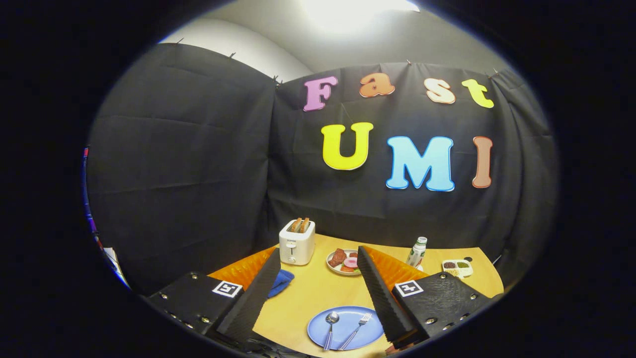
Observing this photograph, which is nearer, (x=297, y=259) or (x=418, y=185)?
(x=297, y=259)

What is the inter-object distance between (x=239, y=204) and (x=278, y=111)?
888 mm

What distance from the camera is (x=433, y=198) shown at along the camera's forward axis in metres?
0.705

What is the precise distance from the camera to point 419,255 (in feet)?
1.508

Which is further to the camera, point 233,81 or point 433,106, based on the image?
point 233,81

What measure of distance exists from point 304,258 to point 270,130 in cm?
111.1

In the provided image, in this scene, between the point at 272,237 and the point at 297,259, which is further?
the point at 272,237

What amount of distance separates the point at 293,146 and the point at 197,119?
2.315ft

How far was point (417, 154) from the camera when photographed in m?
0.743

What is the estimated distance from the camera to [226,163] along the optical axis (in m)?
0.907

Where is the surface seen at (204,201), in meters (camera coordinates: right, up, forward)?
(-0.698, -0.109, 0.776)

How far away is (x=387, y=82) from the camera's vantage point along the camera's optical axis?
0.790m

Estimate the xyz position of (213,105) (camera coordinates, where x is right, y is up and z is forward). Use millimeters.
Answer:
(-684, 574, 729)

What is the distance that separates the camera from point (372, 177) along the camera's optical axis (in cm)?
86.5

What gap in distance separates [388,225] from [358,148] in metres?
0.530

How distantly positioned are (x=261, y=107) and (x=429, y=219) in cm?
143.5

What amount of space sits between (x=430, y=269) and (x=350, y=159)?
0.795 meters

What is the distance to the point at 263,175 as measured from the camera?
46.88 inches

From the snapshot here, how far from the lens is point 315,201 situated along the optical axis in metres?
1.034

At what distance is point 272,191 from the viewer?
121.8cm

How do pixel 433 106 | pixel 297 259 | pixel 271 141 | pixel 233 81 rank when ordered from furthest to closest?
pixel 271 141 > pixel 233 81 > pixel 433 106 > pixel 297 259

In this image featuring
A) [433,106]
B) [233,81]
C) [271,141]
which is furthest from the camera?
[271,141]

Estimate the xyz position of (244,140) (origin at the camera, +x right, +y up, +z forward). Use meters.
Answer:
(-0.546, 0.360, 1.003)
